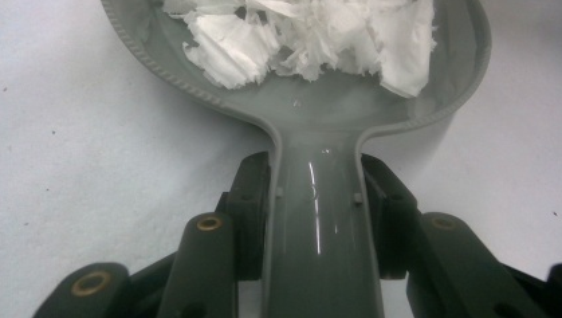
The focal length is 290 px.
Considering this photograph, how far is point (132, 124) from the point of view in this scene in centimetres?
12.1

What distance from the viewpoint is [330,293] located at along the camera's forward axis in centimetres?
6.8

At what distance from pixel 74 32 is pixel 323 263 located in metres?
0.15

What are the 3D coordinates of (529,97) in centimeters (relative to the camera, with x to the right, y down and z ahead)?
(14.6, -3.6, 16.9)

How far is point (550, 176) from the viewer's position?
5.84 inches

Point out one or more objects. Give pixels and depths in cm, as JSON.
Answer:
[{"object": "pan", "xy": [319, 103], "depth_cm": 12.4}, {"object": "scraps", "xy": [306, 38], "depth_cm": 12.1}]

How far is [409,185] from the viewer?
0.13 m

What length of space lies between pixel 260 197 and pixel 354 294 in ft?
0.10

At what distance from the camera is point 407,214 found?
0.07 metres

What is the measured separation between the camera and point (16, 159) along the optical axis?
0.348 ft

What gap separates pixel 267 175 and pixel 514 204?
0.13m

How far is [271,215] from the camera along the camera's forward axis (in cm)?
7.8

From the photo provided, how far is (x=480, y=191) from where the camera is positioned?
0.446 feet

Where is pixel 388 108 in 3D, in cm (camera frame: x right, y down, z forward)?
(4.7, -2.2, 12.7)

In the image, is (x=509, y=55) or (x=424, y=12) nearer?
(x=424, y=12)

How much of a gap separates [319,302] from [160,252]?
6.2cm

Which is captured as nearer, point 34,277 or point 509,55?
point 34,277

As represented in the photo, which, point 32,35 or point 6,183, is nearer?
point 6,183
